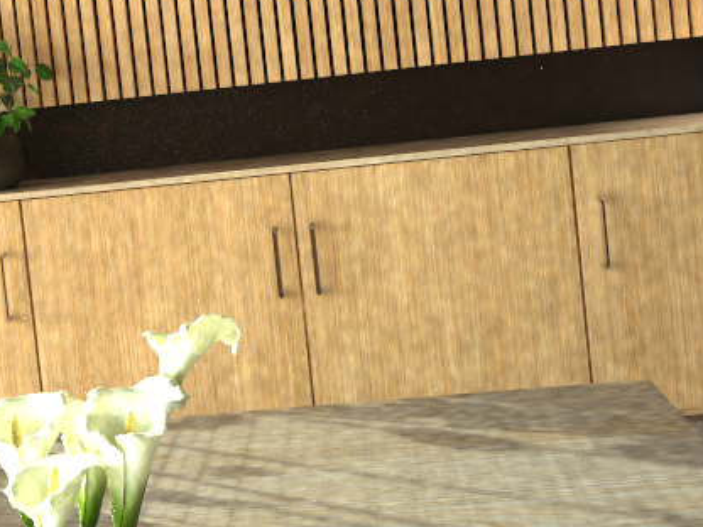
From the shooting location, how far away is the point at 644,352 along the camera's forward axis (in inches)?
268

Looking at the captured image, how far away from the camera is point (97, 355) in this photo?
6.81 m

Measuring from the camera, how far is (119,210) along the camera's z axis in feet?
22.0

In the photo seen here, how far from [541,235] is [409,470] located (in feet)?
12.8

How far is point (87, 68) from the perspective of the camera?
7.43 m

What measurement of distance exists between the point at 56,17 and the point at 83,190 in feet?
3.40

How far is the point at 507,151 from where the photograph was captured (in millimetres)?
6705

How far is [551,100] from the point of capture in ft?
24.5

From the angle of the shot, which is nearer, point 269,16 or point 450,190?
point 450,190

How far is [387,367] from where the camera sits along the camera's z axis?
6.82m

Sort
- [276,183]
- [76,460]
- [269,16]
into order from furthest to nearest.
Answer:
[269,16], [276,183], [76,460]

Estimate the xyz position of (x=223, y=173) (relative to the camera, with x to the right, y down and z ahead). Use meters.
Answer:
(-0.57, -0.40, 6.69)

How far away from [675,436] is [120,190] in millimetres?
4087

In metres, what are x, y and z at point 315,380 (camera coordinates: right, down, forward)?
(-0.17, 0.52, 6.83)

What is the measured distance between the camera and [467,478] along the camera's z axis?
2.86 m

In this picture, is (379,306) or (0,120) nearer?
(379,306)

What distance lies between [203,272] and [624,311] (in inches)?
72.8

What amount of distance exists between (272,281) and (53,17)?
68.7 inches

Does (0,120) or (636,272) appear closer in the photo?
(636,272)

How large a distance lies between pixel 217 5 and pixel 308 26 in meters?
0.45

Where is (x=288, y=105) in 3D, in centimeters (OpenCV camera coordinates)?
(-31, -79, 746)

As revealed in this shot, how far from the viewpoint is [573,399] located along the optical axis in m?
3.40

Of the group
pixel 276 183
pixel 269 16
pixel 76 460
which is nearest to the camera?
pixel 76 460
